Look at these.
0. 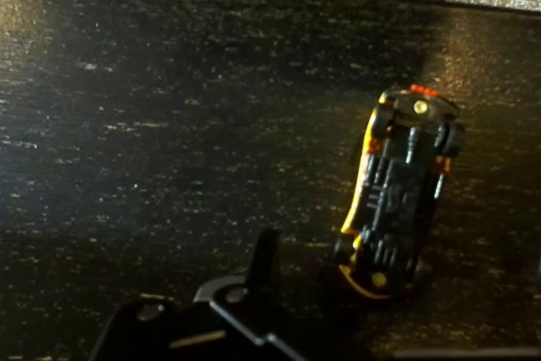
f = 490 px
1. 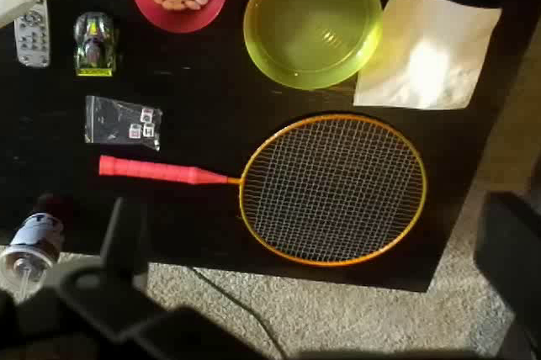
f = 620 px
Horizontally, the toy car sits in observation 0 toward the right.
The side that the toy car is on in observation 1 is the left.
